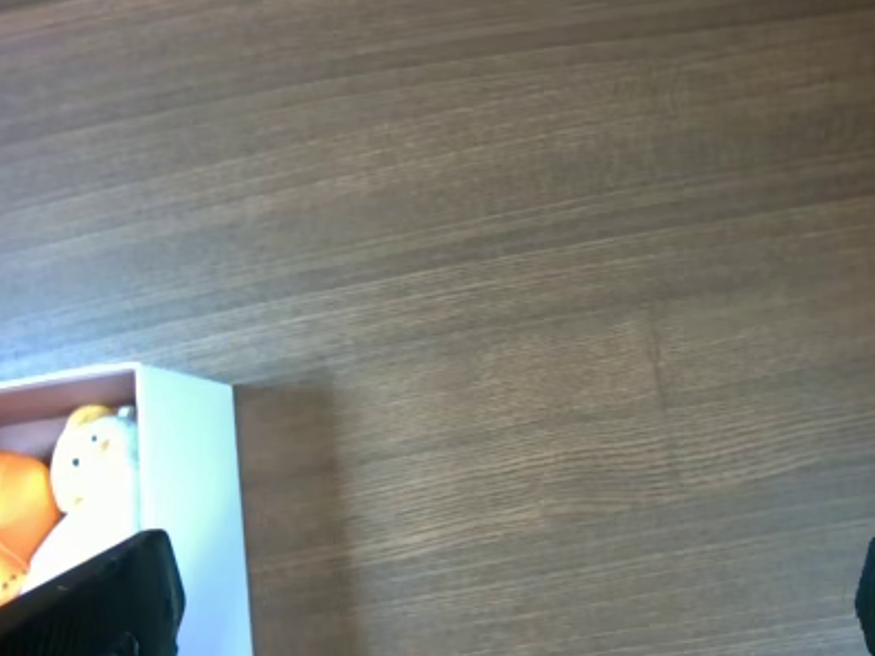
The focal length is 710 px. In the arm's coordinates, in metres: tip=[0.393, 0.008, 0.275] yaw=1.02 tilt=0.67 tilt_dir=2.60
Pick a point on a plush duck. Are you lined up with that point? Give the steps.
Plush duck: pixel (97, 444)
Spot straight below the gripper: (543, 504)
Offset right in the picture ≈ -0.223 m
Offset up in the picture ≈ 0.027 m
Picture right, in the arm's axes = (cos(yaw), sin(yaw)) = (cos(1.02), sin(1.02)) = (0.523, 0.852)
Picture up, in the arm's axes = (-sin(yaw), cos(yaw)) = (-0.852, 0.523)
Move = offset right × picture right + offset up × picture up = -0.223 × (0.523, 0.852) + 0.027 × (-0.852, 0.523) = (-0.140, -0.176) m
Target = tip + move = (0.393, 0.008) + (-0.140, -0.176) = (0.253, -0.168) m
Length of the move = √((-0.140)² + (-0.176)²) = 0.225 m
Lined up (within 0.02 m)? 0.225 ≥ 0.02, so no
